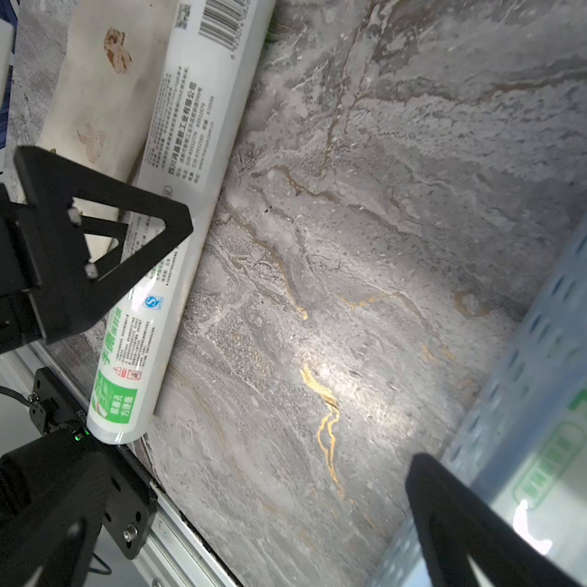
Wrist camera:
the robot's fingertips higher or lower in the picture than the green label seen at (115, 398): Lower.
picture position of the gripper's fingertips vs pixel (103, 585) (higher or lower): Higher.
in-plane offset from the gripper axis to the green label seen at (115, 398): 0.10 metres to the left; 0.08 metres down.
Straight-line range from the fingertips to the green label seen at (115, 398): 0.17 metres.
